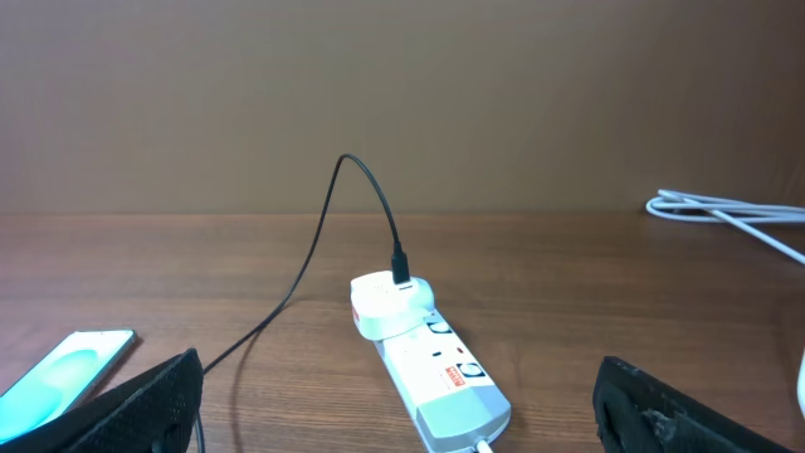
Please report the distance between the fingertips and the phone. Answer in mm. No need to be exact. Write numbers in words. Three hundred eighty-three millimetres.
